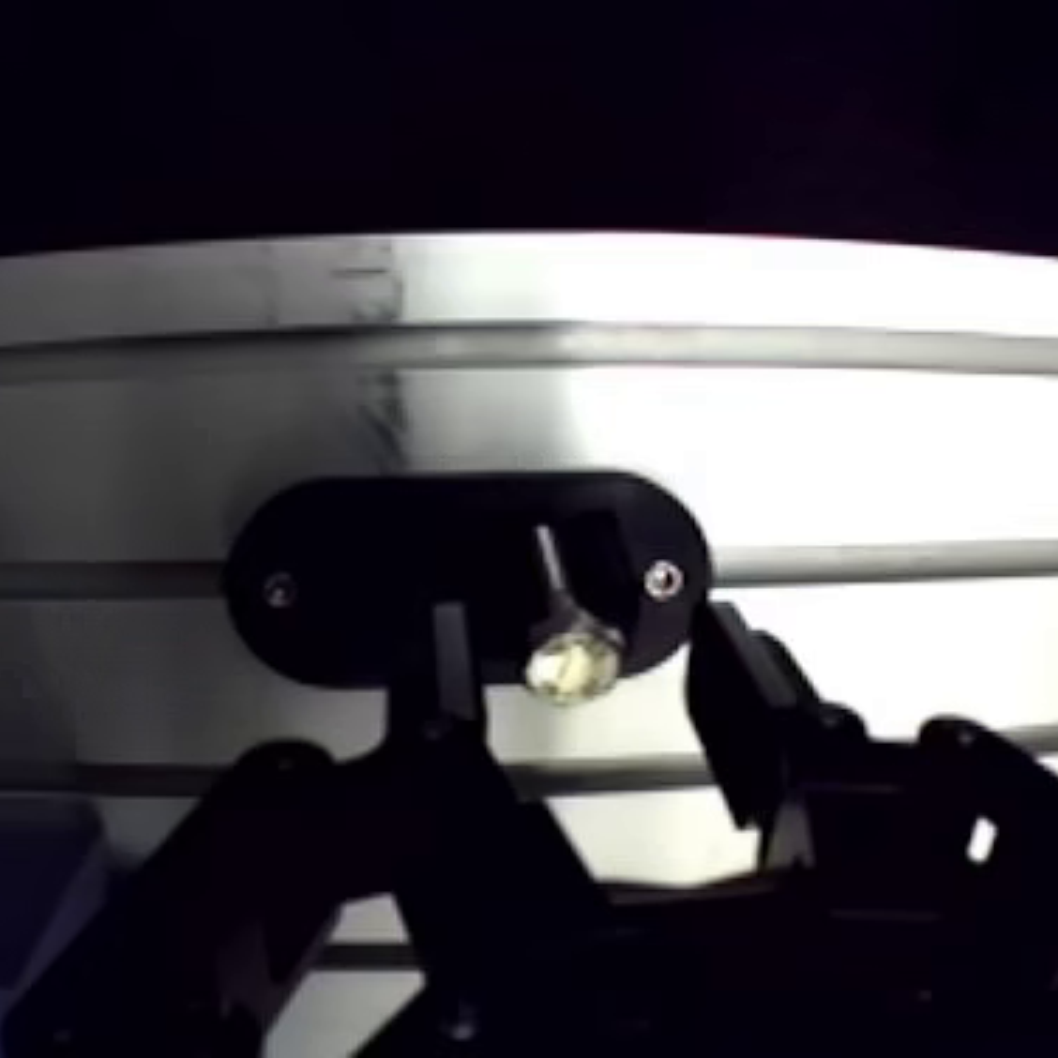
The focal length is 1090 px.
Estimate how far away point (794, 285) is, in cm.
22.2
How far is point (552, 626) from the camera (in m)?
0.190
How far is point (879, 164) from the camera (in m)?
0.215
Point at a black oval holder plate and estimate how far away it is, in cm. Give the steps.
Pixel: (336, 578)
Edge pixels: (220, 589), (712, 569)
Size in the image = sqrt((712 - 220)^2 + (589 - 569)^2) = 492 px
Actual size ≈ 10.6 cm
Distance from the camera = focal length * actual size / size in the image = 1090 * 10.6 / 492 = 23.5 cm
